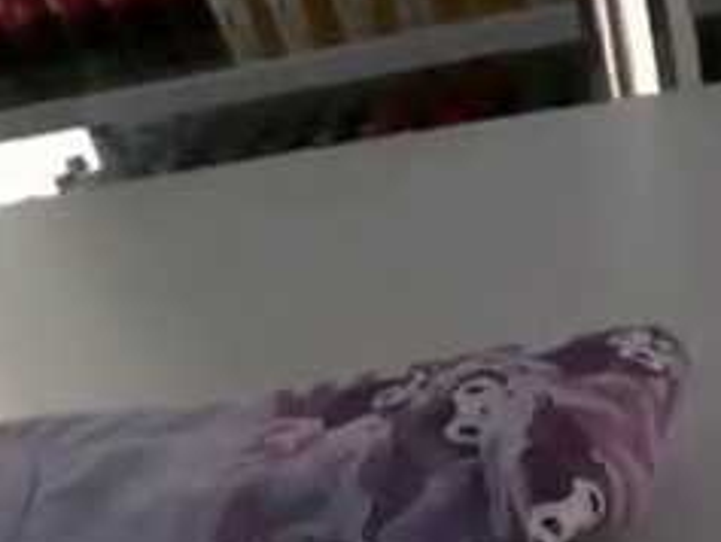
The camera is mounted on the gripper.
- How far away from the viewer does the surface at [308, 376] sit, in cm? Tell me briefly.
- From the lens, the surface at [308, 376] is about 39.8 cm away.
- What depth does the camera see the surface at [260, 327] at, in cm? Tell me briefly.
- The surface at [260, 327] has a depth from the camera of 45.0 cm.
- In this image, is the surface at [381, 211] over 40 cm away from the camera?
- yes
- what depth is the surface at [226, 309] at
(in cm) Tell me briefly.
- The depth of the surface at [226, 309] is 47.7 cm.
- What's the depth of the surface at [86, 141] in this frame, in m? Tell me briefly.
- The surface at [86, 141] sits 1.676 m from the camera.
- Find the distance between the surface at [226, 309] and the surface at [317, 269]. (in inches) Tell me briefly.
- The distance of the surface at [226, 309] from the surface at [317, 269] is about 1.8 in.
